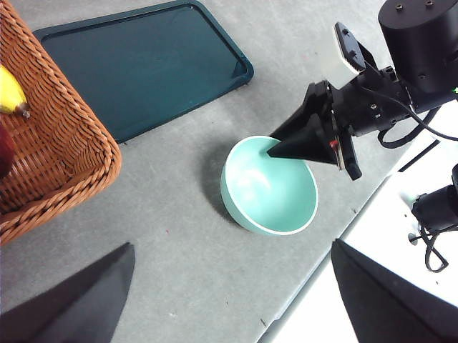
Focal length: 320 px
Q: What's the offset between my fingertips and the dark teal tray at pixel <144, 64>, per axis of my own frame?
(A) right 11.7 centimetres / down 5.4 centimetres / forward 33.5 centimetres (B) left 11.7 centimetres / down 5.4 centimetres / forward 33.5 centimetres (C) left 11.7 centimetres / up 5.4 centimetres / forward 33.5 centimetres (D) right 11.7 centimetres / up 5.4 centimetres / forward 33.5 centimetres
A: C
